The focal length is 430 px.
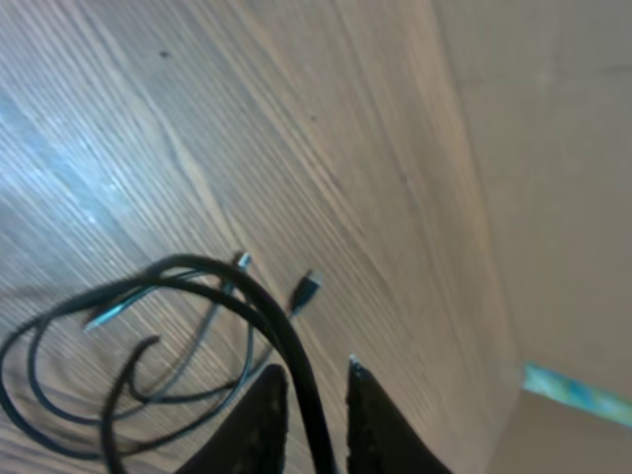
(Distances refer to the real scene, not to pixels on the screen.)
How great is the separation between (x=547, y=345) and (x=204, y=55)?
839 mm

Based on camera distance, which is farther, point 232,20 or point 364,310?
point 364,310

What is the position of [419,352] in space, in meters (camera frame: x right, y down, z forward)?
(0.148, 0.165, 0.610)

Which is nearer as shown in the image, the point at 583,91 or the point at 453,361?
the point at 583,91

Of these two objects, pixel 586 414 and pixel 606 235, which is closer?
pixel 606 235

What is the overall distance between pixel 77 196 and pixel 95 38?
0.327 feet

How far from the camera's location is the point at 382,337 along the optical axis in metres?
0.540

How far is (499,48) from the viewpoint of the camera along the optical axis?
0.508 m

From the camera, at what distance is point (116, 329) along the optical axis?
1.002ft

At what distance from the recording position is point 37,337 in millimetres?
271

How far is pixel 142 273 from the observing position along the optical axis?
313mm

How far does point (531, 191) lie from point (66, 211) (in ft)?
1.926

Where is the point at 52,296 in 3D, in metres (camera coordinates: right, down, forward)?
(-0.168, 0.038, 0.274)

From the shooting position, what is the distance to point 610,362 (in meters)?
0.761

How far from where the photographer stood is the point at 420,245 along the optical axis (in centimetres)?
57.0

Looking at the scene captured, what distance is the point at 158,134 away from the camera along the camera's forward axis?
305mm

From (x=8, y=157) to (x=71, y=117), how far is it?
4.2 cm
